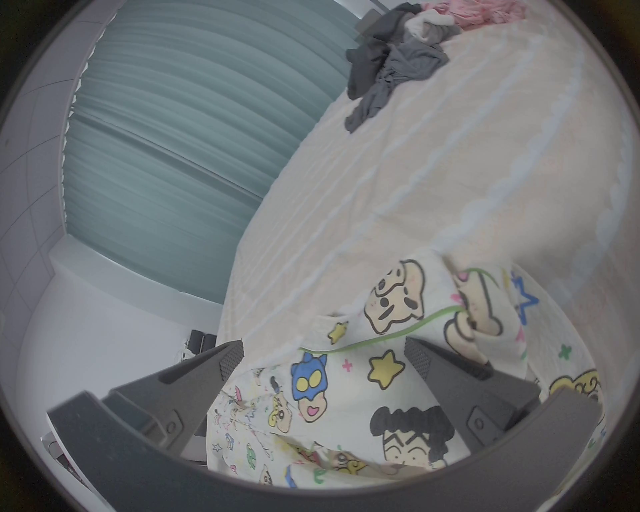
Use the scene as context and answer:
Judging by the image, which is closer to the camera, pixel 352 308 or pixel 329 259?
pixel 352 308

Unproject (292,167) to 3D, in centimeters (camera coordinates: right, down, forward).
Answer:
(-13.3, -43.8, 78.4)

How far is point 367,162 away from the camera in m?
0.239

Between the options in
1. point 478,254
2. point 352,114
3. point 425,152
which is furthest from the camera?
point 352,114

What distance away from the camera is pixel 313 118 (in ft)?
3.550

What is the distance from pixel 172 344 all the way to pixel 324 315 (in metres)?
2.328

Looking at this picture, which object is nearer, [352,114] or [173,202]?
[352,114]

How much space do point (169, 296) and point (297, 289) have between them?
237.0cm

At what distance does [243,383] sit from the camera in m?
0.248

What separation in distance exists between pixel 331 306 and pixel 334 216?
136 millimetres

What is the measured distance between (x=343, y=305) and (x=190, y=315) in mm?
2374

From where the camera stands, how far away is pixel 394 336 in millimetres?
96

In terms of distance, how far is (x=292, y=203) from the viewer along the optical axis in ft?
1.619

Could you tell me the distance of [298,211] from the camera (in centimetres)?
41.1

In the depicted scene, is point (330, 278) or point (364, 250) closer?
point (364, 250)

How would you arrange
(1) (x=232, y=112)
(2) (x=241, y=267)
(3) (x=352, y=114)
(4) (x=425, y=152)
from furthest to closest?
1. (1) (x=232, y=112)
2. (2) (x=241, y=267)
3. (3) (x=352, y=114)
4. (4) (x=425, y=152)

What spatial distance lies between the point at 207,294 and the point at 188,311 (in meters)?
0.328

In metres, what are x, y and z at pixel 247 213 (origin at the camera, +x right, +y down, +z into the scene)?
(-0.652, -0.398, 1.475)

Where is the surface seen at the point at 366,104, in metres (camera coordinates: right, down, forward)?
(0.105, -0.336, 0.297)

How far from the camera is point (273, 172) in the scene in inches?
51.12

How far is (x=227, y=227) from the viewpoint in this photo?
4.972 ft

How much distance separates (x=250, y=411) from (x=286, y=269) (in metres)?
0.247

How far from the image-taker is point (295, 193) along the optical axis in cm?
50.6
